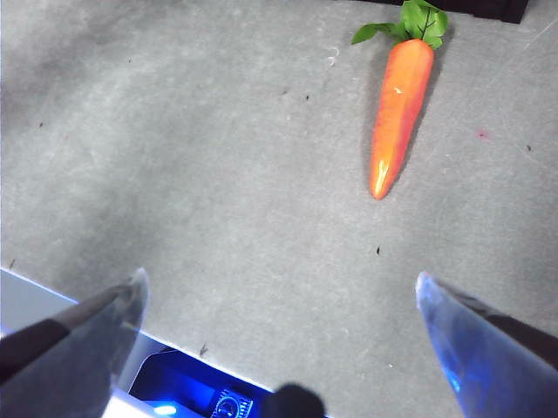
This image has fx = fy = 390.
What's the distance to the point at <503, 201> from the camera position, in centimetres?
31.1 cm
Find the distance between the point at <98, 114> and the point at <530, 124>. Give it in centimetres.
41.7 cm
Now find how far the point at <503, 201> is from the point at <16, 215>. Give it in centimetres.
45.4 cm
